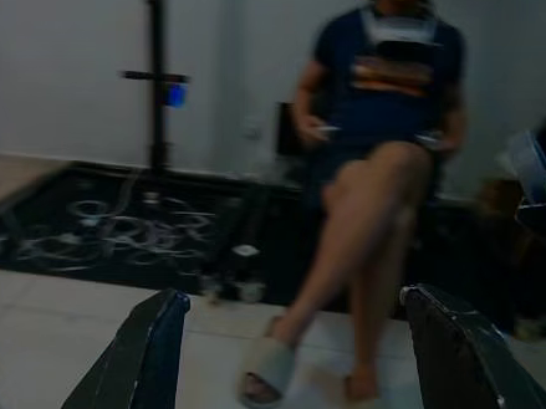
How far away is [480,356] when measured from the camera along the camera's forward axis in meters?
0.08

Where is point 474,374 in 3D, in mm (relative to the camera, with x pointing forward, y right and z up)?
(79, 32, -27)

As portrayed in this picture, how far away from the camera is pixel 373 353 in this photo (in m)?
1.15

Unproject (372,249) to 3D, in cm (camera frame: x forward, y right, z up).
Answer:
(103.1, 20.1, -9.0)

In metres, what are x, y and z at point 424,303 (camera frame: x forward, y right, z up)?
(0.098, 0.029, -0.019)

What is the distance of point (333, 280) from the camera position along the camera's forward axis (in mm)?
1018

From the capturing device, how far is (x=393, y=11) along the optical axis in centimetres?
136.7

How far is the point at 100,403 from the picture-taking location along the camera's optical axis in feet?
0.23

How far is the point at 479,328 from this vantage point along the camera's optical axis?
0.09 m

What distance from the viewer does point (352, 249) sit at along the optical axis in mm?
1012

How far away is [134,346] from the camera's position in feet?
0.27

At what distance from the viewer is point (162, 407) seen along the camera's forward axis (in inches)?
3.27

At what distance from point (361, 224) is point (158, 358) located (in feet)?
3.12
